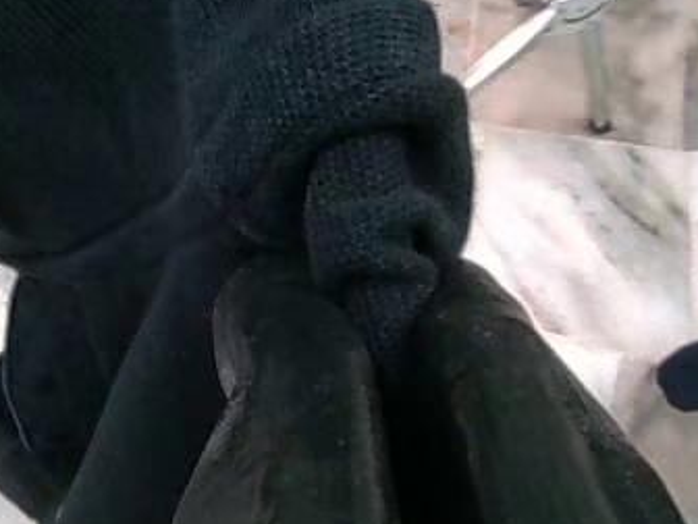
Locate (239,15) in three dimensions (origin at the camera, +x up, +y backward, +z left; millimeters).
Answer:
(26, -89, 12)

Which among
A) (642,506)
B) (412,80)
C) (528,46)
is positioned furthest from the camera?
(528,46)

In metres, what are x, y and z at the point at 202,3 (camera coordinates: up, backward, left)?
(0.028, -0.091, 0.016)

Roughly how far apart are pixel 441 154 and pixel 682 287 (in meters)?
1.11

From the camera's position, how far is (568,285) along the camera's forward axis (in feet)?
3.49

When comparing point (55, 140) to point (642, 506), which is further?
point (55, 140)

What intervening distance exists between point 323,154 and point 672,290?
110.5cm

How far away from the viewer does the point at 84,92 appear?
4.86 inches

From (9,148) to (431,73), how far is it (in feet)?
0.27

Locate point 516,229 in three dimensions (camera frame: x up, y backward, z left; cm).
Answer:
(4.0, -108.2, -20.9)

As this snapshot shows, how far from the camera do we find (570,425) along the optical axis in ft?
0.20

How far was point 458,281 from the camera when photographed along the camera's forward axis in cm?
7.9

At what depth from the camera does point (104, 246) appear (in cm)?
14.4

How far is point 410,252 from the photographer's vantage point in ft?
0.26

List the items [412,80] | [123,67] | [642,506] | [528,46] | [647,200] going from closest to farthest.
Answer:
1. [642,506]
2. [412,80]
3. [123,67]
4. [528,46]
5. [647,200]

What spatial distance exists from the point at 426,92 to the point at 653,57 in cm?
130.4

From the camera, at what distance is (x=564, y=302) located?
1.05 m

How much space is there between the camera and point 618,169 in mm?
1166

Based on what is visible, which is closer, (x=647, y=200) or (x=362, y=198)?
(x=362, y=198)

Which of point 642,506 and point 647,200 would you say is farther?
point 647,200

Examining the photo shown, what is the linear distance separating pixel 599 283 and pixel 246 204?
104.3cm

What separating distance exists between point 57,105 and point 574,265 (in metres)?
1.01

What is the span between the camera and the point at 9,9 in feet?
0.37
